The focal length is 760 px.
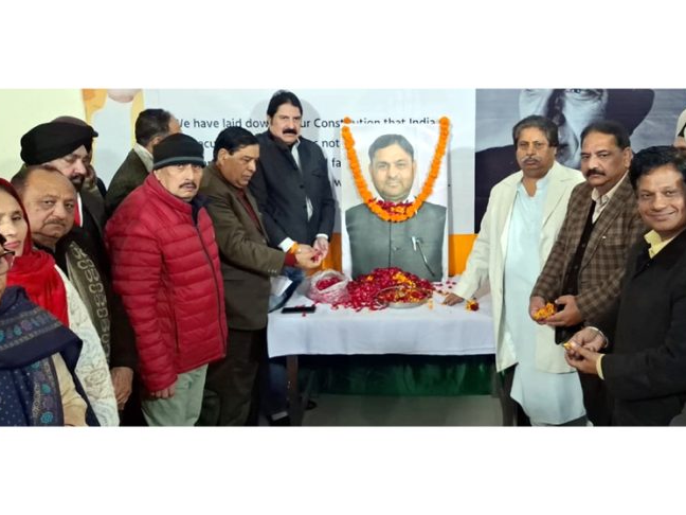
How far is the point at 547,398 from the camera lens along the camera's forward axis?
311 cm

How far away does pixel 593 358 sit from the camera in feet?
9.82

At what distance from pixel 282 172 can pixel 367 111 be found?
419mm

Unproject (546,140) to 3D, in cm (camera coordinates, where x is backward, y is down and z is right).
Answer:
(-300, -46, 81)

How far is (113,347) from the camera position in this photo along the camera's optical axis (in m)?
2.96

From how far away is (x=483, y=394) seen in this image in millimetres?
3151

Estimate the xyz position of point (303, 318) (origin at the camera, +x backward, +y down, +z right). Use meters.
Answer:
(-3.09, 0.25, -0.16)

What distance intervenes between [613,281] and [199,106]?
1768 millimetres

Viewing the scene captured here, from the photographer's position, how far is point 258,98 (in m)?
2.99

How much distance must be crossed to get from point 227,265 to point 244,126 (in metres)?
0.56

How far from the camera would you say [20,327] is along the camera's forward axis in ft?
8.76

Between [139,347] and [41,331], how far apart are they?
0.40m

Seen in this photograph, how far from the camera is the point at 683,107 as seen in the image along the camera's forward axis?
2.95m

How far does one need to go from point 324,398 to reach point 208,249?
2.63 feet

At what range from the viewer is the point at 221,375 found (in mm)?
3086

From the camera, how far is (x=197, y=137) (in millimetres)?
2992

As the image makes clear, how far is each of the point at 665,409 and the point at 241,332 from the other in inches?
66.4

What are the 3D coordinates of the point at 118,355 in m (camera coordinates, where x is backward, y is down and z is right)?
(-2.97, 0.39, -0.88)
